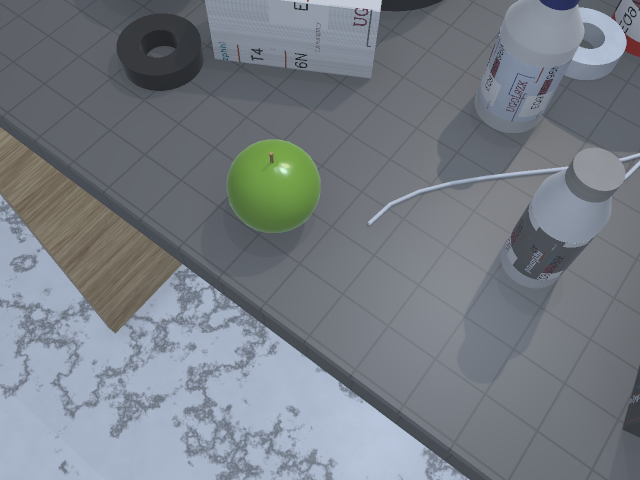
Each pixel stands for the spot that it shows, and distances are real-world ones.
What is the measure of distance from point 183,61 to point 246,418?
808 millimetres

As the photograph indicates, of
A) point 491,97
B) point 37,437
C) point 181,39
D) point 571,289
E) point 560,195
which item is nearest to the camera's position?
point 560,195

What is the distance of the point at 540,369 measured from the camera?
17.06 inches

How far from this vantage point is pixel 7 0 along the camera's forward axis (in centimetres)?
58.3

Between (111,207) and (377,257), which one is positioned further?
(111,207)

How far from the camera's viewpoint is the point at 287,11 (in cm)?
49.6

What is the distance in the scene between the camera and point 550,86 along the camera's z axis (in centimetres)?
48.0

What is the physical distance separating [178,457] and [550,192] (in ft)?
3.124

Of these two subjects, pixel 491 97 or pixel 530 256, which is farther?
pixel 491 97

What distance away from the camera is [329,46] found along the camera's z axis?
20.58 inches

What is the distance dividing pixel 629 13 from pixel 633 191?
16.7 centimetres

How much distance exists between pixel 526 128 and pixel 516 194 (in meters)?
0.064

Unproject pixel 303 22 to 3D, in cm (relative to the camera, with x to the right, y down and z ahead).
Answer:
(-1.3, -17.4, 50.4)

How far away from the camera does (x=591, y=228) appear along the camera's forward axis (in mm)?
384

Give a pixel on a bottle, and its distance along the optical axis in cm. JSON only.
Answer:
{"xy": [562, 218], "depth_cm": 38.4}

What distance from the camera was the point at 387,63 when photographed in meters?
0.559

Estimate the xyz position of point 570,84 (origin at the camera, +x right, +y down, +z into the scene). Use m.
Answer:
(0.221, -0.137, 0.553)

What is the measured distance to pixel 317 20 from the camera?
19.68 inches
